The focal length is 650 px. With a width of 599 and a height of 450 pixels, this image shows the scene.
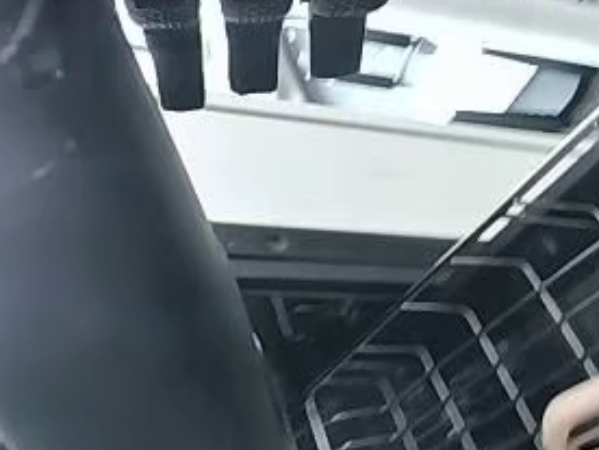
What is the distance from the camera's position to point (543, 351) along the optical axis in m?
0.406

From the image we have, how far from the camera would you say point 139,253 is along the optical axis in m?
0.076

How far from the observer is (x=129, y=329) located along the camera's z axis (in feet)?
0.255

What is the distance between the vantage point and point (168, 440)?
0.087m

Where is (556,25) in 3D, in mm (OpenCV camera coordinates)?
(270, -218, 761)

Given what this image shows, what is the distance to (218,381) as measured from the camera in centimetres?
8.9

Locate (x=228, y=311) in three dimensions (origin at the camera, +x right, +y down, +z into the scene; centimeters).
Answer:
(-1.0, 1.2, 9.0)

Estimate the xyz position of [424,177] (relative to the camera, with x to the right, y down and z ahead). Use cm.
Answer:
(9.2, -3.8, 53.7)

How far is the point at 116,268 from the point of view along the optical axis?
0.243ft

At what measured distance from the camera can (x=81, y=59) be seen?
0.210 ft

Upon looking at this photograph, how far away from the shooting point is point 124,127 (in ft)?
0.231

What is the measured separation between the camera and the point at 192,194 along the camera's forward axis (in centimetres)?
8.4
